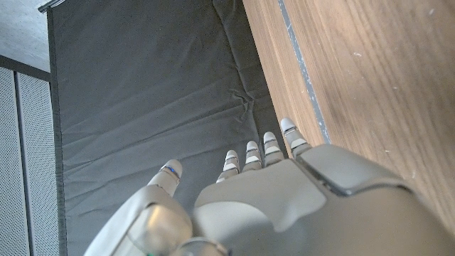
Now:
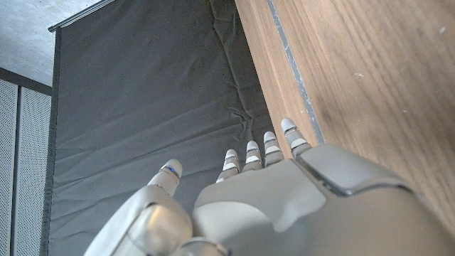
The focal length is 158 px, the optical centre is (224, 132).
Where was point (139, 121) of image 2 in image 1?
[142, 105]
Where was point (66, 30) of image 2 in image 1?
[57, 10]
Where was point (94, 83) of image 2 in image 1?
[93, 67]
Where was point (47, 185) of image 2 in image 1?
[57, 169]
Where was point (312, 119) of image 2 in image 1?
[312, 98]
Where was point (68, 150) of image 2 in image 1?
[74, 135]
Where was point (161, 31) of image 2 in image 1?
[158, 9]
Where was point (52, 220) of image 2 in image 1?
[66, 200]
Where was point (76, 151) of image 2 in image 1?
[82, 136]
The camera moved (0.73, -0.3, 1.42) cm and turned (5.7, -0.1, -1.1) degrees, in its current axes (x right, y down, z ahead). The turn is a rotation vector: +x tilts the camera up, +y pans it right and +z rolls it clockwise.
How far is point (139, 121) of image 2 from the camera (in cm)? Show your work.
Match in image 1: (142, 105)
Lens distortion: small
Without the rotation = (142, 105) rotated by (-5.7, 0.1, 1.1) degrees = (144, 119)
Parallax in x = 144 − 139 = 5 px, too small to triangulate
Estimated depth ≈ 59.1 cm
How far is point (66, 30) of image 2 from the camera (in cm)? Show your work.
Match in image 1: (57, 10)
Lens distortion: small, but non-square pixels can throw off triangulation
Estimated depth ≈ 79.3 cm
